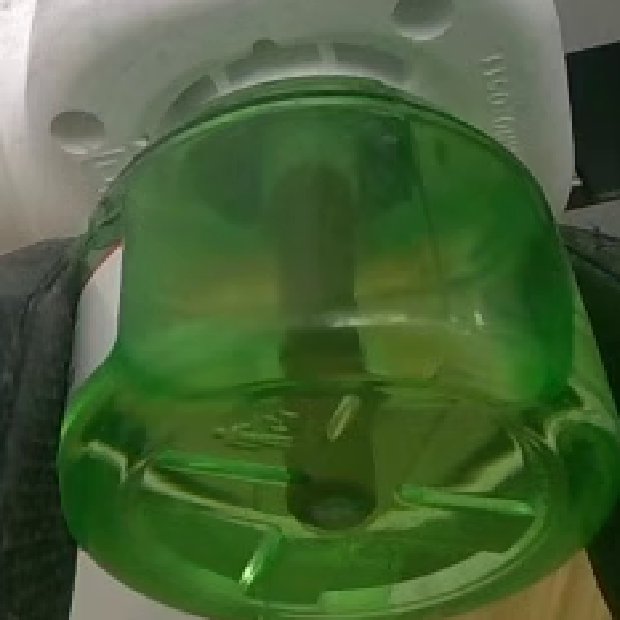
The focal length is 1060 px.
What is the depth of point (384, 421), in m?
0.07
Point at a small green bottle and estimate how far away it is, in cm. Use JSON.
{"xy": [341, 413], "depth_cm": 6.8}
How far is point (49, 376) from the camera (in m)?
0.07
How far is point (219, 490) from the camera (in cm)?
7.3
